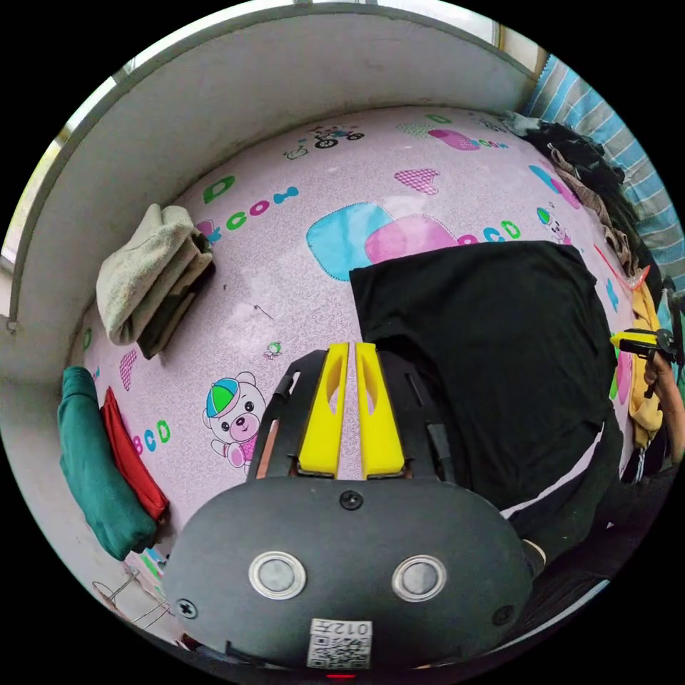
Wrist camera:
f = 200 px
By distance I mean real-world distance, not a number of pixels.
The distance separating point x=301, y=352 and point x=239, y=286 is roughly 13 centimetres.
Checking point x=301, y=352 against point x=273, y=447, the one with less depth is point x=273, y=447.
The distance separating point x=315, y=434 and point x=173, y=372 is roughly 30 centimetres.
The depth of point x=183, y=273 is 21 centimetres.
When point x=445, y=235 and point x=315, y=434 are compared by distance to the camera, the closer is point x=315, y=434.
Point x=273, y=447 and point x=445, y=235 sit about 30 centimetres from each other.
